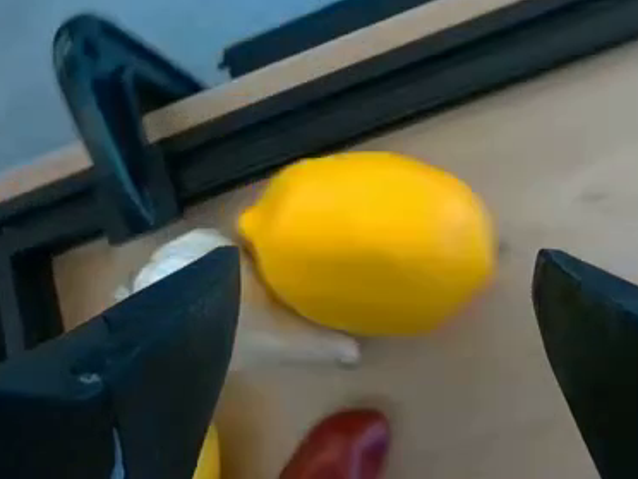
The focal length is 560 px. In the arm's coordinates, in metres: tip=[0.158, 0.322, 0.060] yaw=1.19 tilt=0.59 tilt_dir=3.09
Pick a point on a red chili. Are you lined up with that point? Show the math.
Red chili: pixel (335, 445)
Spot straight below the gripper: (410, 278)
Gap right in the picture ~ -0.024 m
Gap up in the picture ~ -0.047 m
Picture right, in the arm's axes = (cos(yaw), sin(yaw)) = (cos(1.19), sin(1.19)) = (0.372, 0.928)
Picture up, in the arm's axes = (-sin(yaw), cos(yaw)) = (-0.928, 0.372)
Move = gap right * picture right + gap up * picture up = -0.024 * (0.372, 0.928) + (-0.047) * (-0.928, 0.372) = (0.035, -0.040) m
Goal = tip + move = (0.158, 0.322) + (0.035, -0.040) = (0.193, 0.282) m
Distance to move = sqrt(0.035**2 + (-0.040)**2) = 0.053 m
Lined up (within 0.02 m)? 0.053 >= 0.02, so no
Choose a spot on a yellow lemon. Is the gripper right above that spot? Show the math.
Yellow lemon: pixel (369, 241)
Spot straight below the gripper: (410, 278)
Gap right in the picture ~ -0.010 m
Gap up in the picture ~ 0.009 m
Picture right, in the arm's axes = (cos(yaw), sin(yaw)) = (cos(1.19), sin(1.19)) = (0.372, 0.928)
Picture up, in the arm's axes = (-sin(yaw), cos(yaw)) = (-0.928, 0.372)
Move = gap right * picture right + gap up * picture up = -0.010 * (0.372, 0.928) + 0.009 * (-0.928, 0.372) = (-0.012, -0.006) m
Goal = tip + move = (0.158, 0.322) + (-0.012, -0.006) = (0.146, 0.316) m
Distance to move = sqrt((-0.012)**2 + (-0.006)**2) = 0.013 m
Lined up (within 0.02 m)? 0.013 < 0.02, so yes
